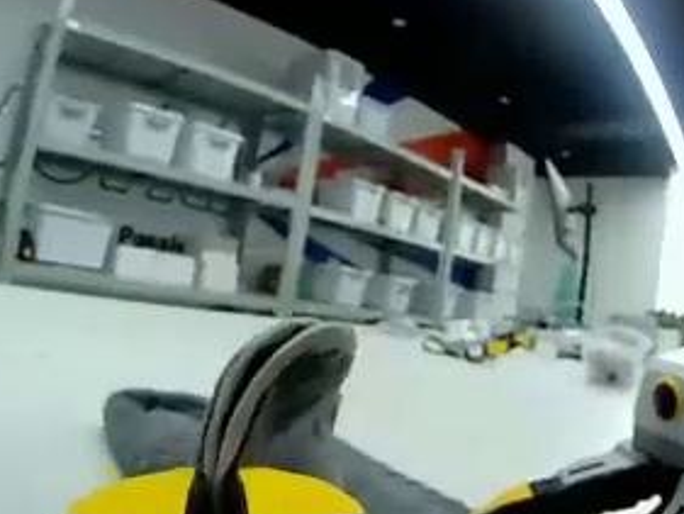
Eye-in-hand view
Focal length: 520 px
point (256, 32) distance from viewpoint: 133.5 in.
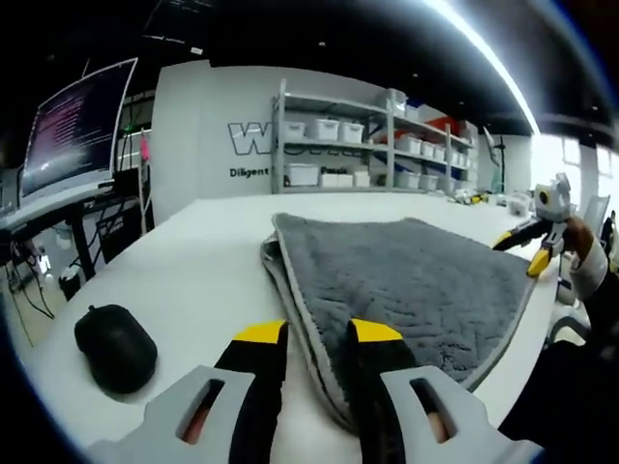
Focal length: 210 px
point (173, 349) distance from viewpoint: 4.0 in.
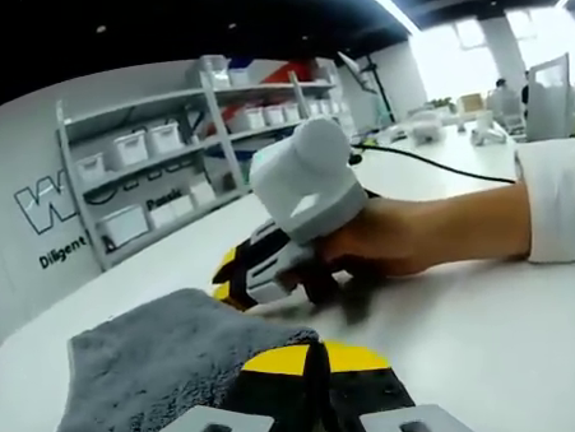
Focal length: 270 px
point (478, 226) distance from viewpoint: 6.9 in.
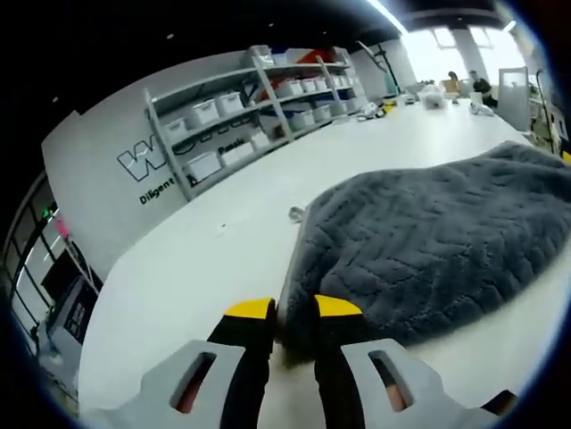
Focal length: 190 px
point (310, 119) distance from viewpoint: 128.9 in.
